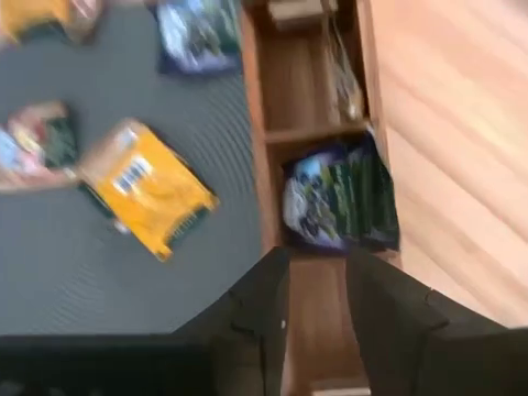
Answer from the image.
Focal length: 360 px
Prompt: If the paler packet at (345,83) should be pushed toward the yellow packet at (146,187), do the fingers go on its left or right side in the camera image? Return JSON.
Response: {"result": "right"}

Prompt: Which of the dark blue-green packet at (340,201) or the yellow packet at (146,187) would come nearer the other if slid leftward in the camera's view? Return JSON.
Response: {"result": "the dark blue-green packet"}

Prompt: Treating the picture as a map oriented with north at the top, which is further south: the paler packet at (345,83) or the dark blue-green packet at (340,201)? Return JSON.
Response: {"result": "the dark blue-green packet"}

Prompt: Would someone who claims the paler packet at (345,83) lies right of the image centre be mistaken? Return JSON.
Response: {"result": "no"}

